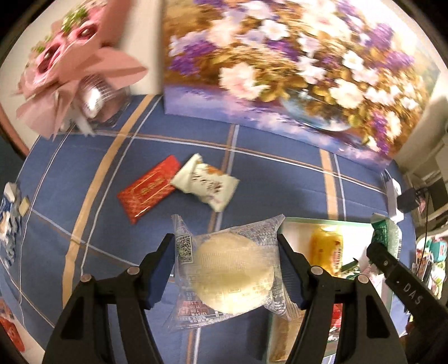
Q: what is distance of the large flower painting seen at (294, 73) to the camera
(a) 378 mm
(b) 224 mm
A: b
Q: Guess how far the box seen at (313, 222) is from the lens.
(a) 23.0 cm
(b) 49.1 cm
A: a
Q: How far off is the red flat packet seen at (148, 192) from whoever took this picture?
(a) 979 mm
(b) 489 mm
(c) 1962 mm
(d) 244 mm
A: d
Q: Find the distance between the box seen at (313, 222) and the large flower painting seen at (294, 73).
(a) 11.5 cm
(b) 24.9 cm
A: b
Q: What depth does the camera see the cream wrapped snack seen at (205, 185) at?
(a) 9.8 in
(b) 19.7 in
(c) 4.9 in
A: a
